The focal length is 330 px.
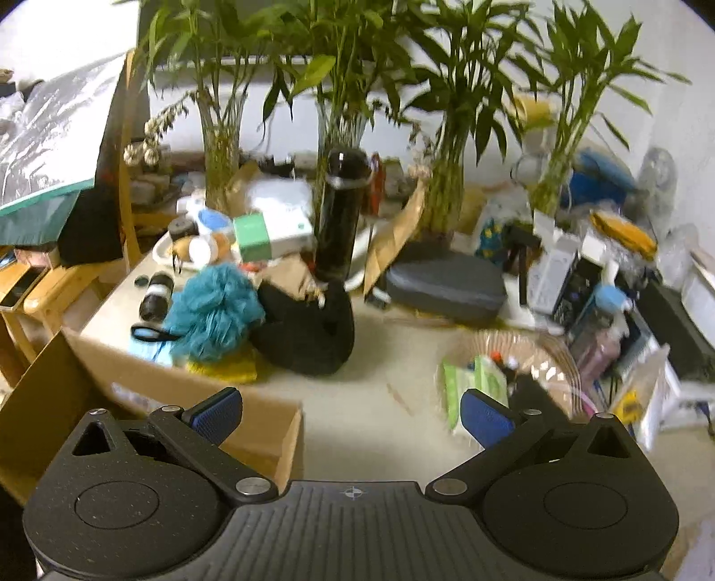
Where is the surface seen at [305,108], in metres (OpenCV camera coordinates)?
(-0.168, -0.709, 1.013)

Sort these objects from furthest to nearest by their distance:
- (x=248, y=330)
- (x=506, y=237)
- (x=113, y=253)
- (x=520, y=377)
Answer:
1. (x=113, y=253)
2. (x=506, y=237)
3. (x=520, y=377)
4. (x=248, y=330)

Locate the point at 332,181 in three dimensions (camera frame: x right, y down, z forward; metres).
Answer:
(-0.032, -0.197, 0.483)

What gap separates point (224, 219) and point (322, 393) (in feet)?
1.425

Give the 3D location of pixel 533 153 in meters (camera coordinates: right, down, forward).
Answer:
(0.608, -0.532, 0.924)

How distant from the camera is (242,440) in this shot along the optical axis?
0.267 metres

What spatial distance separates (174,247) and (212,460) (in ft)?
1.970

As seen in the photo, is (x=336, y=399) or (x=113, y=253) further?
(x=113, y=253)

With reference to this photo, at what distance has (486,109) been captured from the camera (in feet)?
1.731

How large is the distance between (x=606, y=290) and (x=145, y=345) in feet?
2.473

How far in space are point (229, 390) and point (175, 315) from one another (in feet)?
0.936

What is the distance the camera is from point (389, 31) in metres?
0.431

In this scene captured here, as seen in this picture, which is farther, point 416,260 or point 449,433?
point 416,260

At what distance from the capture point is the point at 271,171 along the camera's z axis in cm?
89.7

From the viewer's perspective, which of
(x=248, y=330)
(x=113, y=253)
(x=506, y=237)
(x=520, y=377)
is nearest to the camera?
(x=248, y=330)

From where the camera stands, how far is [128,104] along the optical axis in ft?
1.922

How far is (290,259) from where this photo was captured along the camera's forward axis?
565mm

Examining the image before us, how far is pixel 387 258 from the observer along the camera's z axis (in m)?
0.563

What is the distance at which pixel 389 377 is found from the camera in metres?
0.474

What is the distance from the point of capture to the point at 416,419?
427mm

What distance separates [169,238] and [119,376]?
467 millimetres

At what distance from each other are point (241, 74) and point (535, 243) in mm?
653

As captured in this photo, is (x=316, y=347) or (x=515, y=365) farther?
(x=515, y=365)
